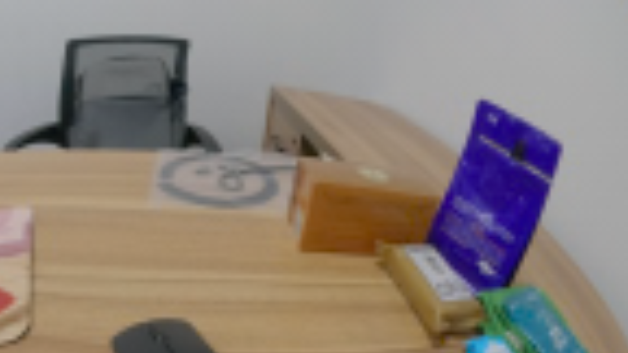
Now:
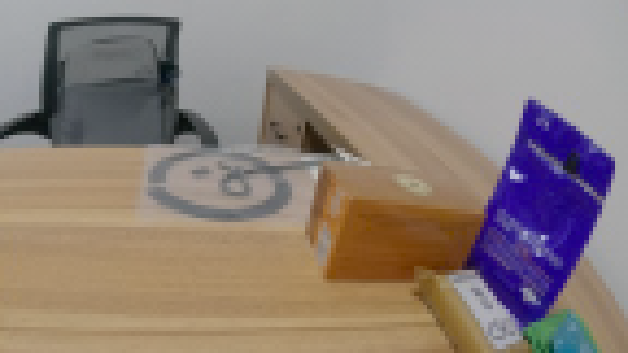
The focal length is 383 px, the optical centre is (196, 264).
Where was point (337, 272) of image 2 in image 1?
[310, 244]
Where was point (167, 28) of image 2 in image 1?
[177, 47]
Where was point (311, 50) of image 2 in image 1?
[313, 68]
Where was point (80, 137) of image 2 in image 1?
[97, 144]
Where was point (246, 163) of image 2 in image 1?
[241, 165]
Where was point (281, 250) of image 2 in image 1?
[265, 229]
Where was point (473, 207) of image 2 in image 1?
[426, 191]
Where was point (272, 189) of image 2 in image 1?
[262, 185]
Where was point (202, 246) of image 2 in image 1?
[201, 224]
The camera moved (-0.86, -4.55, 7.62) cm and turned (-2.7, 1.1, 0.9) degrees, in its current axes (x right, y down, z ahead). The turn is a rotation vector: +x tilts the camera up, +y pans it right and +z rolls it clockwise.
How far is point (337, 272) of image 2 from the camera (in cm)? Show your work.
Same point in image 1: (310, 244)
Lens distortion: too large to triangulate
Estimated depth ≈ 29.2 cm
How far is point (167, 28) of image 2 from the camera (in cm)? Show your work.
Same point in image 1: (177, 47)
Lens distortion: too large to triangulate
Estimated depth ≈ 99.5 cm
